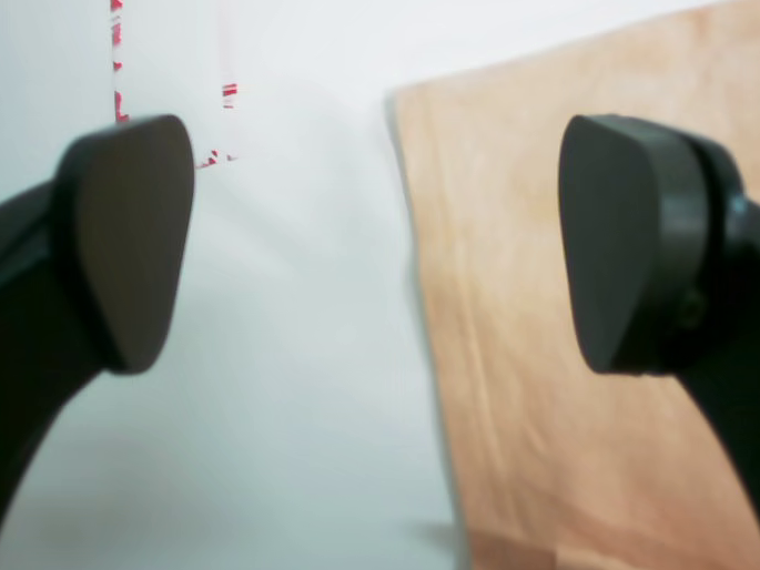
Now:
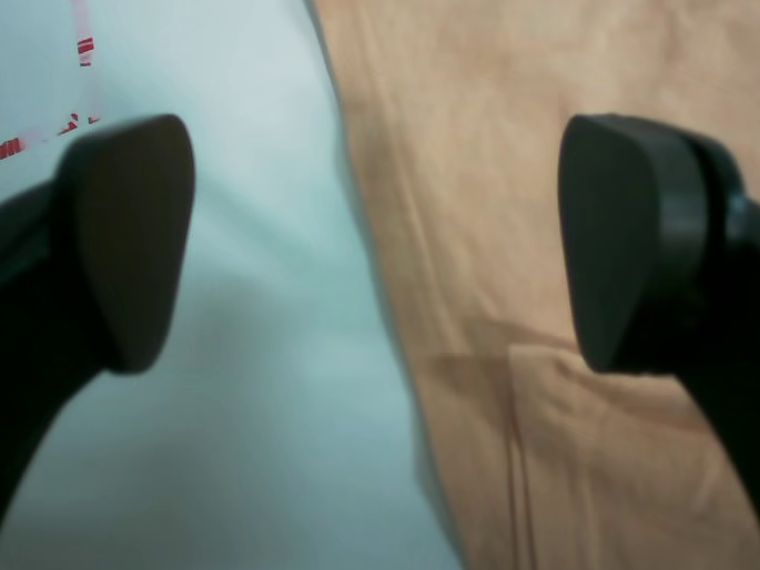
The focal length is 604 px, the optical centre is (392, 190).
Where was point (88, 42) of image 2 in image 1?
[232, 87]
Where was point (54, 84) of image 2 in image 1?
[198, 124]
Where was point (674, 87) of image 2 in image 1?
out of view
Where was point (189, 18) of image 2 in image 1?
[328, 75]
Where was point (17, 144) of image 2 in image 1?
hidden
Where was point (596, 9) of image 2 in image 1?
hidden
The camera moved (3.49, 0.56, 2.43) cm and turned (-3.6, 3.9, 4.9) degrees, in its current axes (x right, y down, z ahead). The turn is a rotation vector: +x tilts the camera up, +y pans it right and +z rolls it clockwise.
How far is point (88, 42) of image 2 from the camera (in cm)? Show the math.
In image 1: (232, 87)
Lens distortion: small
Without the rotation = (232, 87) rotated by (3.6, -3.9, -4.9) degrees = (175, 61)
Parallax in x = 175 - 88 = 87 px
Pixels from centre = 175 - 392 = -217 px
Depth = (focal length × move right - pixels from centre × move ahead) / parallax = (604 × 3.49 - (-217) × 2.43) / 87 = (2107.96 - (-527.31)) / 87 = 2635.27 / 87 = 30.3 cm
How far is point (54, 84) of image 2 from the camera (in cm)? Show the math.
In image 1: (198, 124)
Lens distortion: small
Without the rotation = (198, 124) rotated by (3.6, -3.9, -4.9) degrees = (143, 102)
Parallax in x = 143 - 54 = 89 px
Pixels from centre = 143 - 392 = -249 px
Depth = (focal length × move right - pixels from centre × move ahead) / parallax = (604 × 3.49 - (-249) × 2.43) / 89 = (2107.96 - (-605.07)) / 89 = 2713.03 / 89 = 30.5 cm
